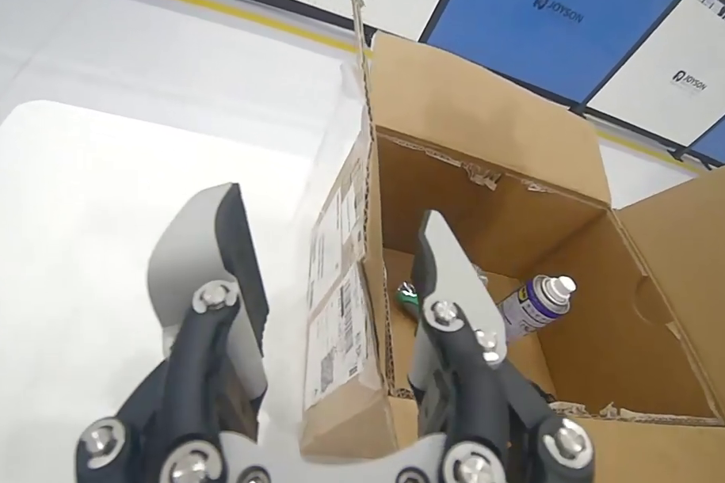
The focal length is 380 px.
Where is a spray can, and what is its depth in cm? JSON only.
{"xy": [541, 298], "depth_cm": 36.6}
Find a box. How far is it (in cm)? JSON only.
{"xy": [696, 325], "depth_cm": 31.5}
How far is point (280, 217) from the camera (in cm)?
45.4
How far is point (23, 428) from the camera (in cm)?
25.1
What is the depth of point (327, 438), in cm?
24.5
